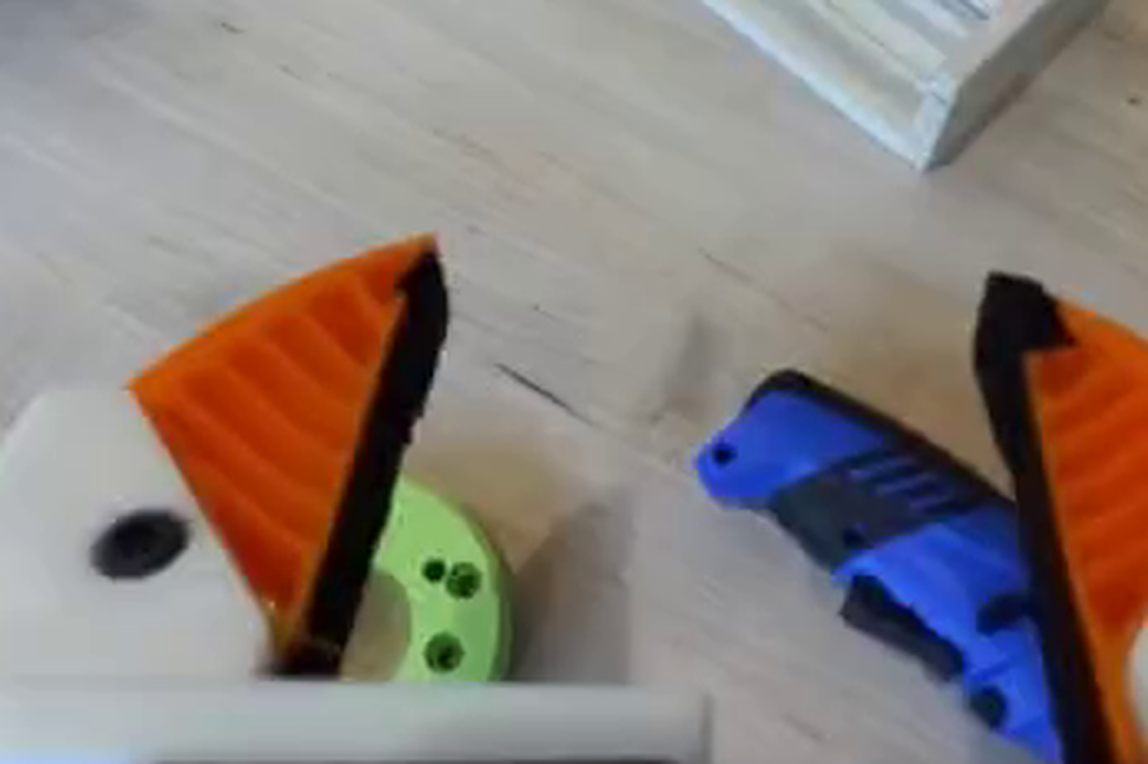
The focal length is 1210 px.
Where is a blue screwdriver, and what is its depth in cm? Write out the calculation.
Location: (888, 540)
Edge pixels: (866, 634), (982, 481)
Size in pixels = sqrt((982 - 866)**2 + (634 - 481)**2) = 192 px
Real size ~ 5.2 cm
Distance from the camera = focal length * real size / size in pixels = 1210 * 5.2 / 192 = 32.8 cm
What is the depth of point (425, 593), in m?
0.33
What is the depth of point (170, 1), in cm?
43.3
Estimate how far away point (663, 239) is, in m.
0.40
